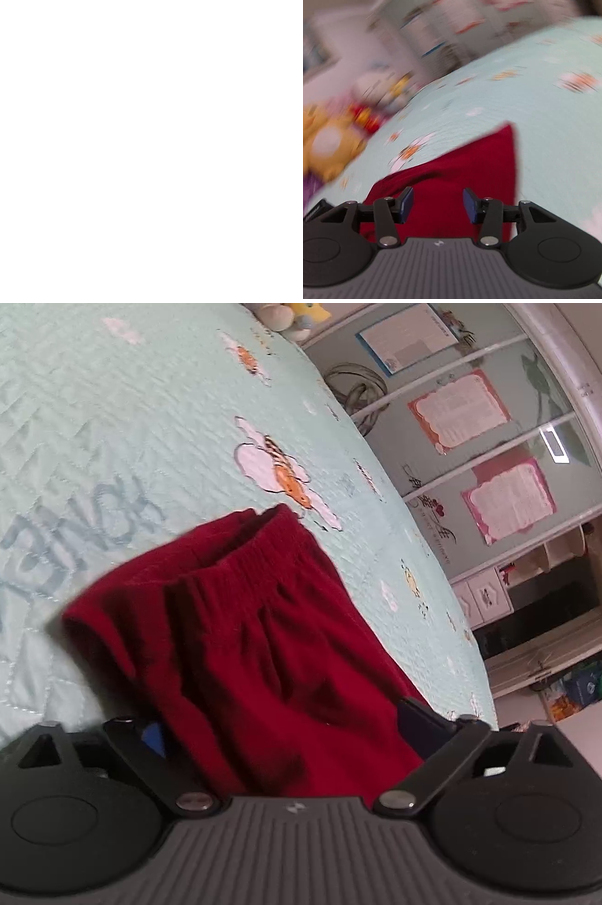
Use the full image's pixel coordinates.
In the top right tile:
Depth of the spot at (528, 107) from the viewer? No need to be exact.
About 36 cm
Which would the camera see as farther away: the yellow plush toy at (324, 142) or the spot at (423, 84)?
The spot at (423, 84)
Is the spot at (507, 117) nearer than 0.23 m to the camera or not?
No
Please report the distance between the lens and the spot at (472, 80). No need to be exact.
About 86 cm
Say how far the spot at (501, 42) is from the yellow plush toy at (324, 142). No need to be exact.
About 233 cm
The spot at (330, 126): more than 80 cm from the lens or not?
Yes
